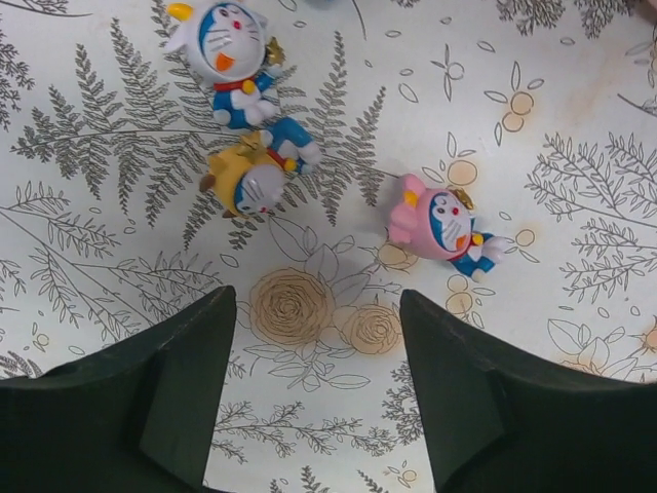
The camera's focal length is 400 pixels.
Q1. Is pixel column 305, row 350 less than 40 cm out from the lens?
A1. Yep.

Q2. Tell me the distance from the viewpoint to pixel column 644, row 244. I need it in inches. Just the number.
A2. 7.2

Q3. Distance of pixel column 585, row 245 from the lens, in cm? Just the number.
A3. 18.3

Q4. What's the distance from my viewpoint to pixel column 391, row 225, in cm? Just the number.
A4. 15.5

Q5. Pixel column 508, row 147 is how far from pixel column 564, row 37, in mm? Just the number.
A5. 46

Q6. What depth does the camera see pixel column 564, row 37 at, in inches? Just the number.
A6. 6.3

